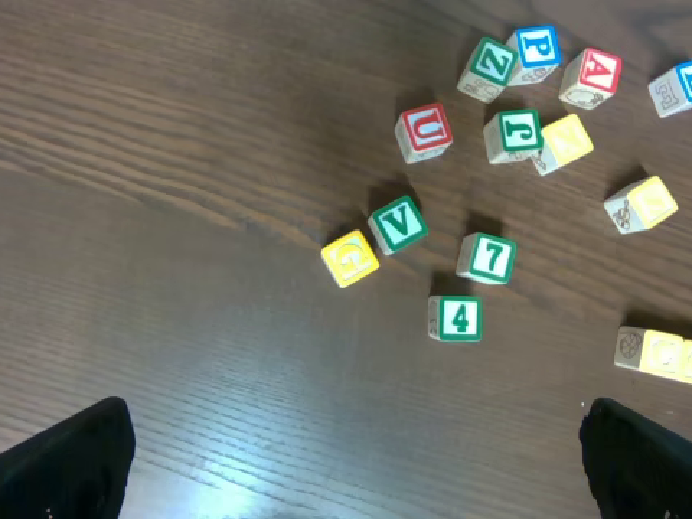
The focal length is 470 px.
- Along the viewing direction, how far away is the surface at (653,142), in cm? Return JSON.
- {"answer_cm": 37}
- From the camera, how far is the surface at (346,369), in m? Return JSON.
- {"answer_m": 0.34}
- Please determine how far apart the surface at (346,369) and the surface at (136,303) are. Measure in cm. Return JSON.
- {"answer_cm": 16}
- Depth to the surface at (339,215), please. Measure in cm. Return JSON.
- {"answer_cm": 35}
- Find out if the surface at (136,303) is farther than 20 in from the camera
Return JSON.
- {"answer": false}
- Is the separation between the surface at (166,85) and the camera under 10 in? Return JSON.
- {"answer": false}
